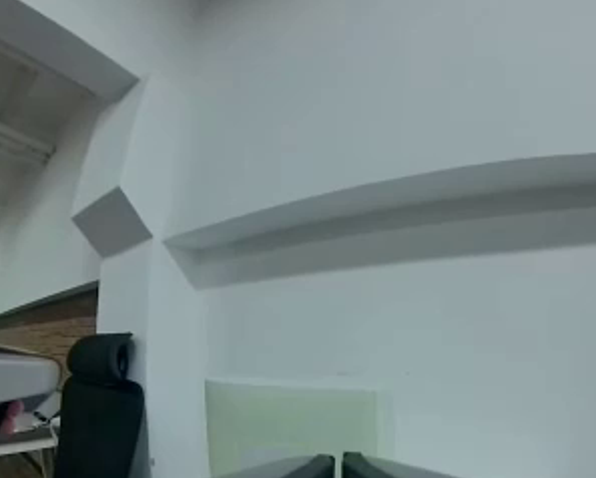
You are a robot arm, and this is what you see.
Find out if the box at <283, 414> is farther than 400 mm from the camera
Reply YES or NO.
NO

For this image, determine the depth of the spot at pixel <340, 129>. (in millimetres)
approximately 777 mm

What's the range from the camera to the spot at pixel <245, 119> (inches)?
approximately 38.9 in

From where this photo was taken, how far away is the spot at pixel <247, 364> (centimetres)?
approximately 89.6 cm

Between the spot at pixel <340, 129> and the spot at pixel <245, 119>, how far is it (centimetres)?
approximately 35.8 cm

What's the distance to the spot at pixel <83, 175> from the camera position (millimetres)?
approximately 1203 mm

